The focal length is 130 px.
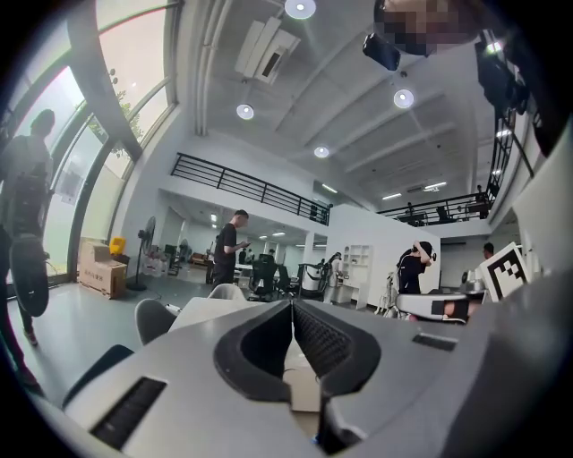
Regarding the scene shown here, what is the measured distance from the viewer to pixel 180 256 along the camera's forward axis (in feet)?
15.780

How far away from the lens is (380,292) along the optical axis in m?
3.010

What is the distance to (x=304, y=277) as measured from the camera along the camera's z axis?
4010 mm

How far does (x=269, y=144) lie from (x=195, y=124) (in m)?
2.666

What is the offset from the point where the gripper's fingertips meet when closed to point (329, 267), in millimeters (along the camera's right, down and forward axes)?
(1169, 967, 3565)

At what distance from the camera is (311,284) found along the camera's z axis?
3.838 m

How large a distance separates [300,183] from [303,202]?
791 mm

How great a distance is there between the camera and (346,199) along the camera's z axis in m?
6.455

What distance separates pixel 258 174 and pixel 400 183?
6.702 meters

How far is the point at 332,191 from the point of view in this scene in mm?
6164

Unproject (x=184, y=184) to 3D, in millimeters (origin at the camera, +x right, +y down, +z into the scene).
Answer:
(-2887, -1301, 3121)

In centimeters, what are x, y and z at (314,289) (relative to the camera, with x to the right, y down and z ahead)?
(78.2, 173.8, 379.9)

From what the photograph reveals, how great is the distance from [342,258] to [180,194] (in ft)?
17.194

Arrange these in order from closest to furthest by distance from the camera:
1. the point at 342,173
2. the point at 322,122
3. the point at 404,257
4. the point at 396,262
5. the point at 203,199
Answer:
the point at 404,257
the point at 396,262
the point at 203,199
the point at 322,122
the point at 342,173

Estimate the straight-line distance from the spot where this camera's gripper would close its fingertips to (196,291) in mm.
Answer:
3795

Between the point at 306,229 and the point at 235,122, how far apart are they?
15.468ft

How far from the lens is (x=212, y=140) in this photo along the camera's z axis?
12.126ft

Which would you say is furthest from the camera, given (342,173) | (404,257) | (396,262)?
(342,173)

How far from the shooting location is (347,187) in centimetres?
606.9

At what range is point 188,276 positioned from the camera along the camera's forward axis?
12.560ft

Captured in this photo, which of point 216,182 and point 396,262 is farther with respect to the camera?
point 216,182

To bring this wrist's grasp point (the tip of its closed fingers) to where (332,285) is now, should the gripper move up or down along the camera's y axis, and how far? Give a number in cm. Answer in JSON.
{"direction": "down", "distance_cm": 145.0}

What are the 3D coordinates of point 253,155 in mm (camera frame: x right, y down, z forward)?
(-1218, -2687, 4316)

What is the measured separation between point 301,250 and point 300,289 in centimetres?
377.0

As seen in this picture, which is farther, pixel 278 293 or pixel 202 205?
pixel 202 205

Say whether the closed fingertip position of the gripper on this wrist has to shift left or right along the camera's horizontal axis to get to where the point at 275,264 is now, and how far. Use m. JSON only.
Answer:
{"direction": "left", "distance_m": 0.265}

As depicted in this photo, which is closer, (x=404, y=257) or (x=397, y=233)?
(x=404, y=257)
